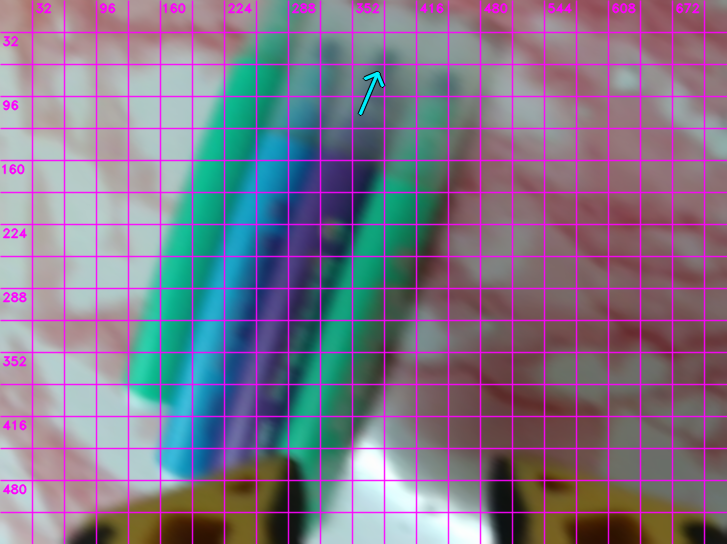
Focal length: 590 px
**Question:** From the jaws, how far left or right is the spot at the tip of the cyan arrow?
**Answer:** 8 mm to the left.

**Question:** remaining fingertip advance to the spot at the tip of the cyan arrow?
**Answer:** About 73 mm.

